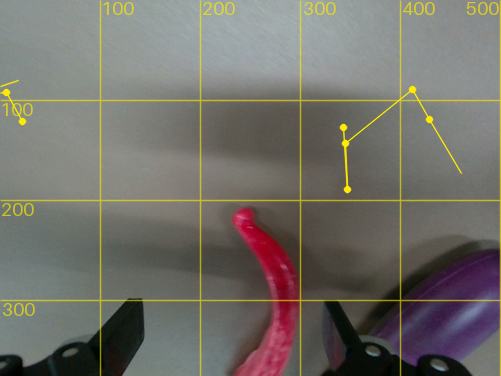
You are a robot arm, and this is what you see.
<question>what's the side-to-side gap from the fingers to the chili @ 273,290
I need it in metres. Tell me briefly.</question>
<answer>0.023 metres right to line up with the chili @ 273,290.</answer>
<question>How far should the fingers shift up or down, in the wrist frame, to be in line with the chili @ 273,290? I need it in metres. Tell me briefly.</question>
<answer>A correction of 0.002 metres up.</answer>
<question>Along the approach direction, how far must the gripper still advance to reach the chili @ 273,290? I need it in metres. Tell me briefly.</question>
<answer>Roughly 0.015 metres ahead of the tips.</answer>
